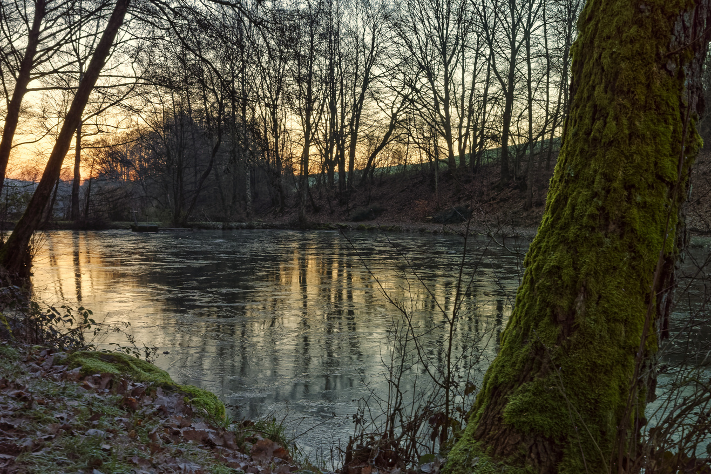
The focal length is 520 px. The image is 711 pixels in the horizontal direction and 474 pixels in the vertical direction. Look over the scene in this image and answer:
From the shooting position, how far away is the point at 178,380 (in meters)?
5.56

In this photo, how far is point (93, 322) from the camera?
737 cm

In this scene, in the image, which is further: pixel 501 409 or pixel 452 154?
pixel 452 154

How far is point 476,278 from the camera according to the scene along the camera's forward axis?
40.4 ft

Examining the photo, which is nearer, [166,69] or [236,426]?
[236,426]

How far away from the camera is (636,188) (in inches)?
115

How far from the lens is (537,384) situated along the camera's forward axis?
2.86m

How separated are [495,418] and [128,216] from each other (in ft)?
119

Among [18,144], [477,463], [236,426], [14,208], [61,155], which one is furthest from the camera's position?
[14,208]

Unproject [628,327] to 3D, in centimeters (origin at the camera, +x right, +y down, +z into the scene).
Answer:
(151, 50, 285)

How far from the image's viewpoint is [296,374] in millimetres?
5715

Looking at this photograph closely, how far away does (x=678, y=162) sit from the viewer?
295 cm

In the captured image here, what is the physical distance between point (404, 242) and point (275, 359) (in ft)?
54.8

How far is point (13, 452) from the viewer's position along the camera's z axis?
9.04ft

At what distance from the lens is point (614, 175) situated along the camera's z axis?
2.97 meters

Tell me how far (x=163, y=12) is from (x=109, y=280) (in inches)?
230

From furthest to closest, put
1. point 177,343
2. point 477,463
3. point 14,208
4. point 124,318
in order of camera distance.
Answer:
point 14,208, point 124,318, point 177,343, point 477,463

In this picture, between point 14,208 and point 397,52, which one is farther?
point 397,52

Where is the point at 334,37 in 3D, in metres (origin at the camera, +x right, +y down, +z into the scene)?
(-1.38, -13.43, 35.87)

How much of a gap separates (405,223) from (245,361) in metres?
27.1

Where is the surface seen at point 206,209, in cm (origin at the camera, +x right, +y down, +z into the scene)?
(-1257, -227, 4450)

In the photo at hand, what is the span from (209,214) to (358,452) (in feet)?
133

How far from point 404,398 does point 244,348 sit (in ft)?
8.01
